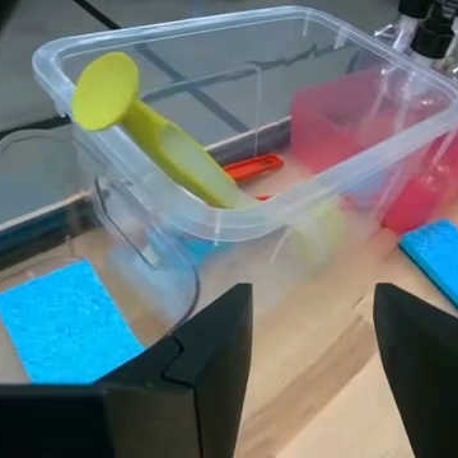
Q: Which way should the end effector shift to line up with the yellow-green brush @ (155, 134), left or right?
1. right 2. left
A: 2
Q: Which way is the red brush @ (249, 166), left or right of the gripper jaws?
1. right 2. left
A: 2
